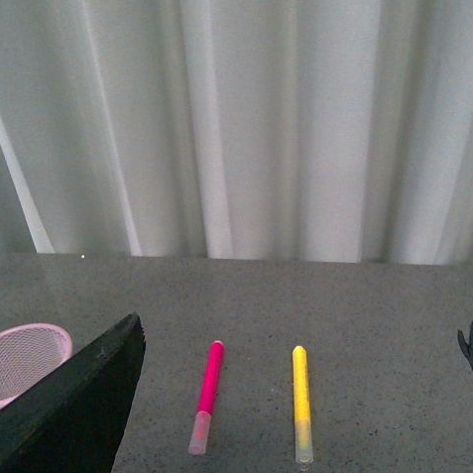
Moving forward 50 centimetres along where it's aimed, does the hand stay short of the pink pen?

no

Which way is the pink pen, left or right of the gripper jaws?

left

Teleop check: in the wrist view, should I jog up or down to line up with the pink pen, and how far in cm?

27.3 centimetres down

